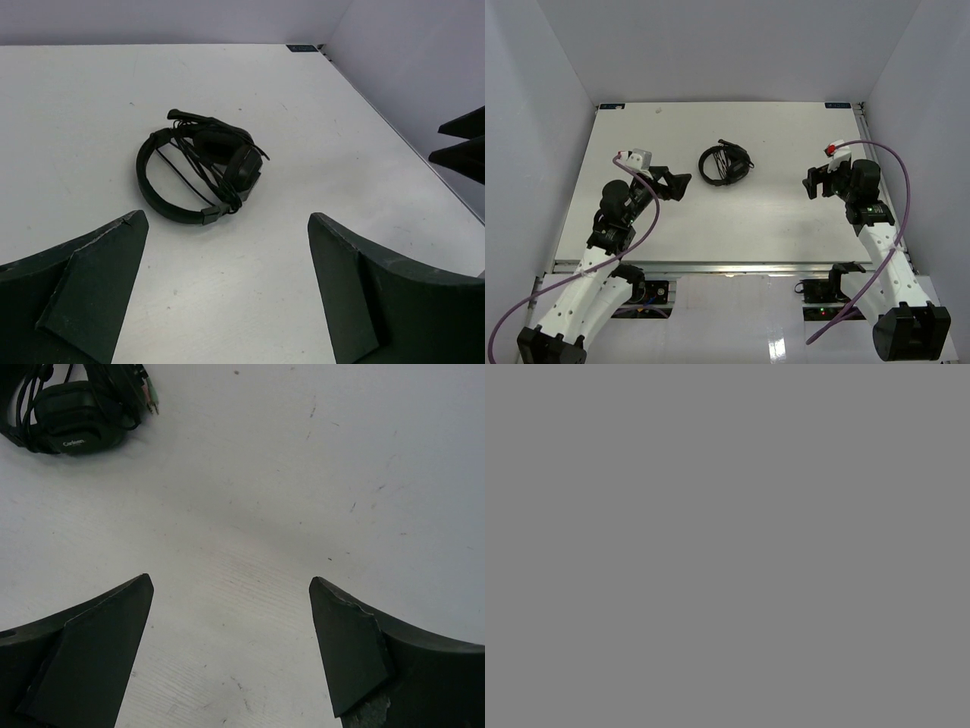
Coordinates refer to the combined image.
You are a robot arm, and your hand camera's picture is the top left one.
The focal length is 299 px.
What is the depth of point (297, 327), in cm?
38.5
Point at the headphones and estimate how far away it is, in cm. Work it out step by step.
Pixel: (197, 175)
Endpoints: (147, 140), (247, 198)
Size in pixels = sqrt((247 - 147)**2 + (198 - 140)**2) = 116 px
Actual size ~ 16.8 cm
Depth = focal length * actual size / size in pixels = 299 * 16.8 / 116 = 43.3 cm
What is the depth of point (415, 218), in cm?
57.4
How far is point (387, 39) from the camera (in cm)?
76.4
